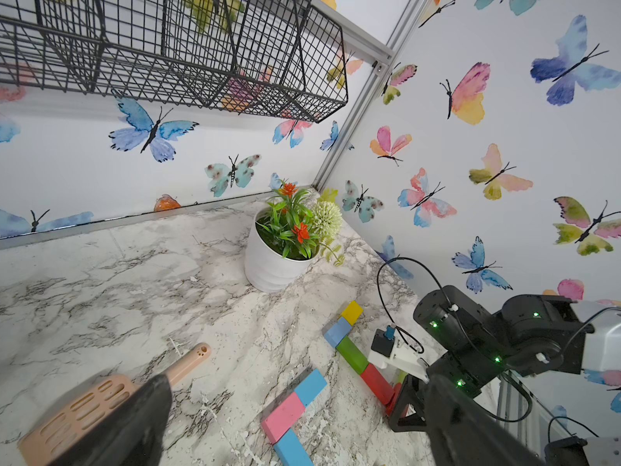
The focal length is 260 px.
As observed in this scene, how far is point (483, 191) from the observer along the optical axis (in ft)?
2.227

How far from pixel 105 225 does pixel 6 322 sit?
18.7cm

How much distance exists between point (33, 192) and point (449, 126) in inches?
33.32

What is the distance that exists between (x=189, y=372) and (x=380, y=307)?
17.51 inches

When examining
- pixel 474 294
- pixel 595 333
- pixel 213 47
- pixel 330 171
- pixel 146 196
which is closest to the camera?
pixel 595 333

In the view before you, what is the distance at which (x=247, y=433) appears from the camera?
1.093ft

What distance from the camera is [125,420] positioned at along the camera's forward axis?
0.068m

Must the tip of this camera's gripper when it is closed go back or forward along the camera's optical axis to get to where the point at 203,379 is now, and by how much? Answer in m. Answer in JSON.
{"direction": "forward", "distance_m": 0.255}

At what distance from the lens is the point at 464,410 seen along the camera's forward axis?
7.6 cm

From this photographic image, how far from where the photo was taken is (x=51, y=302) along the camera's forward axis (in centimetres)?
32.0

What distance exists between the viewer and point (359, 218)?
35.17 inches

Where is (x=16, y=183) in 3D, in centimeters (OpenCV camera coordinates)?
(-40.0, -6.4, 33.3)

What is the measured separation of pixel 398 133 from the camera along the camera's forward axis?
30.18 inches

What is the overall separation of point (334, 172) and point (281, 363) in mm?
644

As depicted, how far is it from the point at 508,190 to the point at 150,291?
30.82 inches

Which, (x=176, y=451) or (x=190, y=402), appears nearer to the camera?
(x=176, y=451)

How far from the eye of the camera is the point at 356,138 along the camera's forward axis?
2.771 ft

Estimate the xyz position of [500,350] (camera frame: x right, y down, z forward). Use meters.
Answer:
(0.227, 0.132, 0.324)

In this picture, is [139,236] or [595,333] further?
[139,236]

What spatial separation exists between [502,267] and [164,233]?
790 millimetres

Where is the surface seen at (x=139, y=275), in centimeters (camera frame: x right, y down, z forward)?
(-27.3, 6.3, 40.1)

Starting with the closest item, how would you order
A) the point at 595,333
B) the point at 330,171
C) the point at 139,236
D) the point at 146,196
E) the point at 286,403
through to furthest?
the point at 595,333 < the point at 286,403 < the point at 139,236 < the point at 146,196 < the point at 330,171

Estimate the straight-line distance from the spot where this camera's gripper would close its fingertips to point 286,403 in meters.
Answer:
0.327

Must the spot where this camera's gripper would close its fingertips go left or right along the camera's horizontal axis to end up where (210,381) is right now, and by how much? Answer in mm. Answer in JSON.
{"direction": "left", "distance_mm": 135}

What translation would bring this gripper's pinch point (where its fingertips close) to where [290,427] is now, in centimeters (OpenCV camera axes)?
(-2.3, 19.7, 25.7)

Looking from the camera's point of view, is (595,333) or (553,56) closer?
(595,333)

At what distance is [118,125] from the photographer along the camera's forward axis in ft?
1.243
